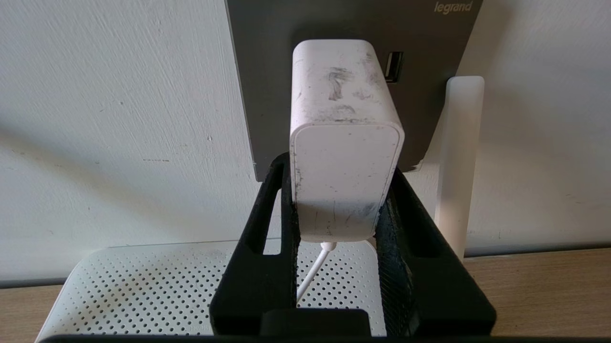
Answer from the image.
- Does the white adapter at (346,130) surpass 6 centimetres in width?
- No
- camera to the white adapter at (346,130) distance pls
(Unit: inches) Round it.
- About 3 inches
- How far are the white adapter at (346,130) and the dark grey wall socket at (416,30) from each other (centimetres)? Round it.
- About 6 centimetres
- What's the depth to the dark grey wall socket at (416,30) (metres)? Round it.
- About 0.12 metres
